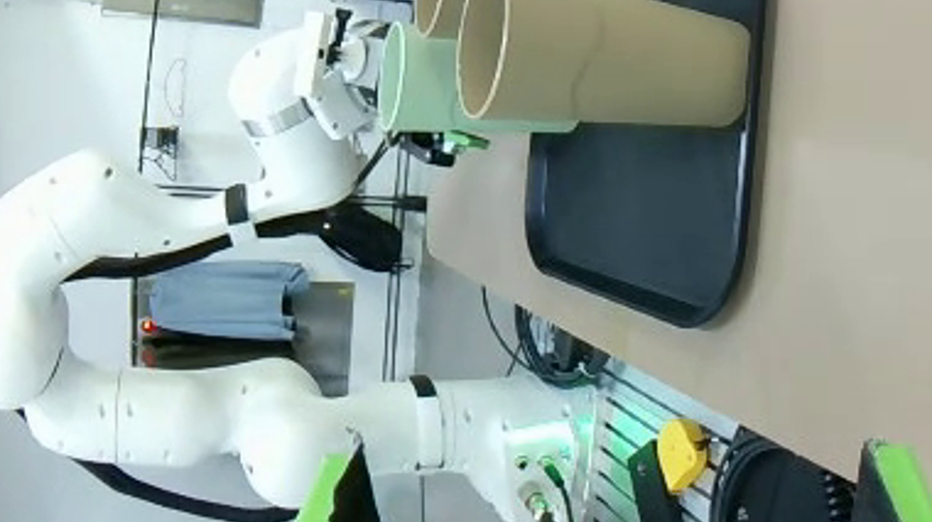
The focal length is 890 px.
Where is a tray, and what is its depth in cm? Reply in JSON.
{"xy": [638, 209], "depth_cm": 63.3}
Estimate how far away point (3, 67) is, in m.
3.61
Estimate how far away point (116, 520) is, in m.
3.90
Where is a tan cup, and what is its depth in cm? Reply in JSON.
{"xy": [553, 50], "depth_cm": 44.4}
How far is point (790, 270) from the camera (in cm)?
47.5
